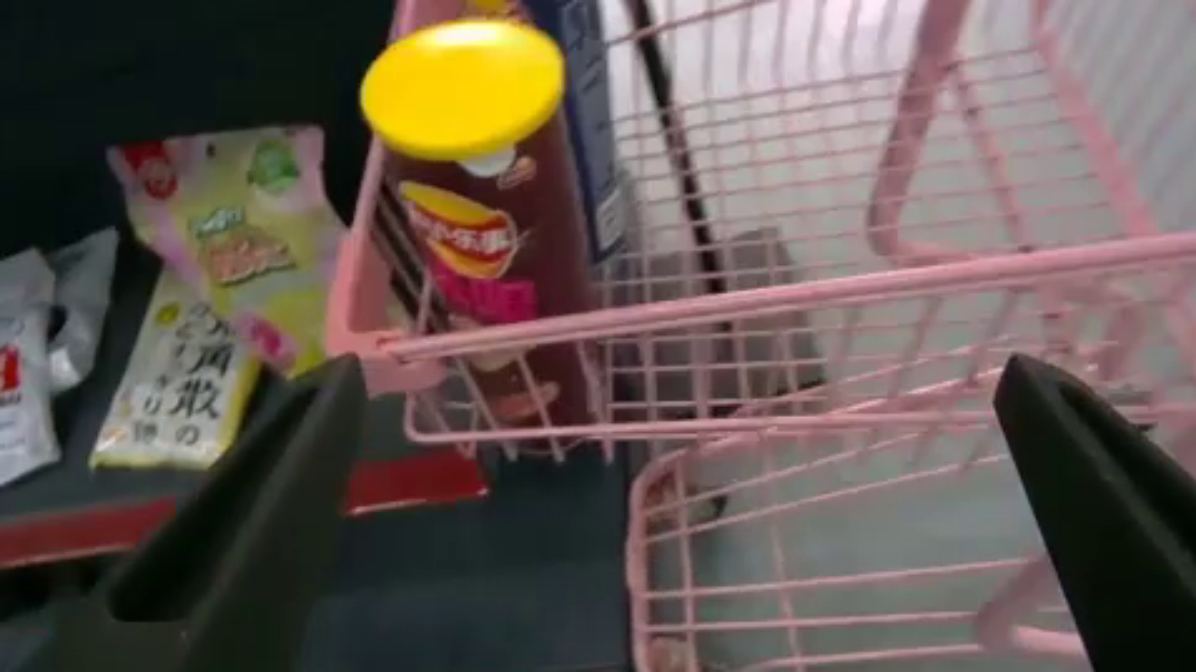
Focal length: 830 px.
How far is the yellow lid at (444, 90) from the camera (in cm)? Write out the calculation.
True size ≈ 7.1 cm
Edges: (362, 90), (562, 90)
Apparent size = 562 - 362 = 200 px
Distance from the camera = focal length · true size / apparent size = 830 · 7.1 / 200 = 29.5 cm
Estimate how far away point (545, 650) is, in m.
0.924
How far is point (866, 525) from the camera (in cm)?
100.5
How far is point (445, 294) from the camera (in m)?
0.358
